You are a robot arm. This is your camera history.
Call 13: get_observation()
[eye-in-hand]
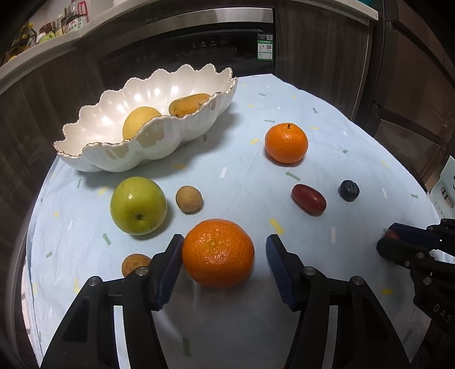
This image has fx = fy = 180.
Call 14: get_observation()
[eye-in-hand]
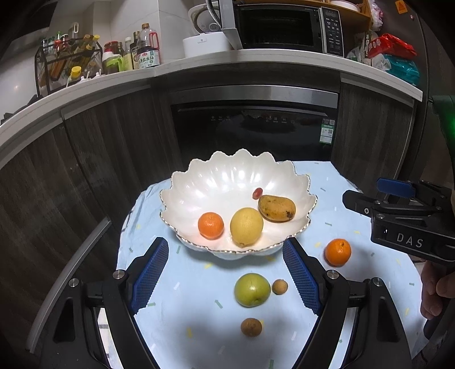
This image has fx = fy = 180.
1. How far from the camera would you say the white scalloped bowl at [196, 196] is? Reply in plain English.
I'd estimate 37.5 cm.
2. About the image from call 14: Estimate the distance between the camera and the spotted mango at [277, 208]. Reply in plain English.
Depth: 30.1 cm.
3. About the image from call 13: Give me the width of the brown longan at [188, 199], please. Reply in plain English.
Best guess: 2.2 cm.
